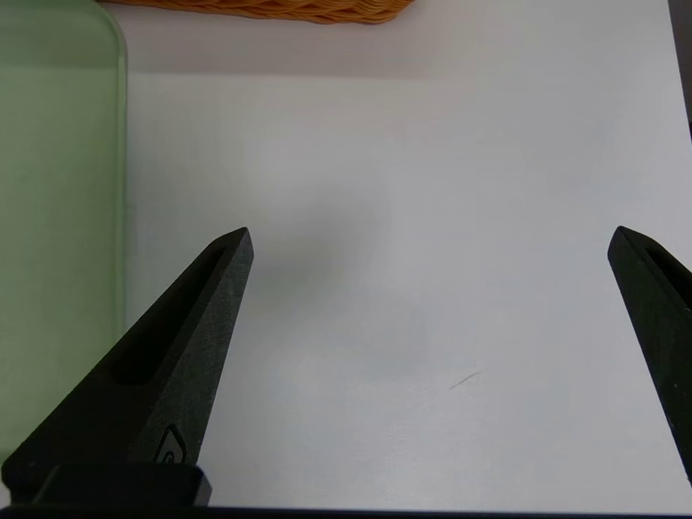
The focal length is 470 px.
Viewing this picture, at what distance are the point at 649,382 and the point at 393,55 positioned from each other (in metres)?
0.286

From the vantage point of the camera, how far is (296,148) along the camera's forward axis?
0.307 m

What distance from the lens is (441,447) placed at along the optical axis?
28.1cm

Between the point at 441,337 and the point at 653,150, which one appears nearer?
the point at 441,337

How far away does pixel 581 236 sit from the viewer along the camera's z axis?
0.315 m

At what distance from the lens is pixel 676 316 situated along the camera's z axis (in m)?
0.084

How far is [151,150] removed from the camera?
0.298 meters

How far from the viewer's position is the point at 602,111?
33.5cm

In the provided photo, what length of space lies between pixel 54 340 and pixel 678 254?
1.345 feet

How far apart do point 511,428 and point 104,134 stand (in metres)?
0.309

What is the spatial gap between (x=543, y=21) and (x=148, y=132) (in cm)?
29.4

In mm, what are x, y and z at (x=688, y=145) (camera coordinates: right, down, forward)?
(265, -89, 337)

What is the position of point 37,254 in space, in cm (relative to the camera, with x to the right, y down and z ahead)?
(-17.3, -0.3, 27.9)

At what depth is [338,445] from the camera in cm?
27.6

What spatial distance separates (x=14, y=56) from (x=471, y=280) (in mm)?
311

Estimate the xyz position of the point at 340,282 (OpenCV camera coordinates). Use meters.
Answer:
(-0.003, 0.015, 0.294)

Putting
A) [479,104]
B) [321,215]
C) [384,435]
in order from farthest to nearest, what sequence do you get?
[479,104] > [321,215] > [384,435]

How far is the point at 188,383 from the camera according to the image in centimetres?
8.4

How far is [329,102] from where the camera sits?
31.5 centimetres

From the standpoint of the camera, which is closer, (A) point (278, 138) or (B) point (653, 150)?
(A) point (278, 138)

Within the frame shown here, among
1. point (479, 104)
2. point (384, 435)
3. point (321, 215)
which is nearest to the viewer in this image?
point (384, 435)

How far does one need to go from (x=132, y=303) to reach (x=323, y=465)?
0.473ft
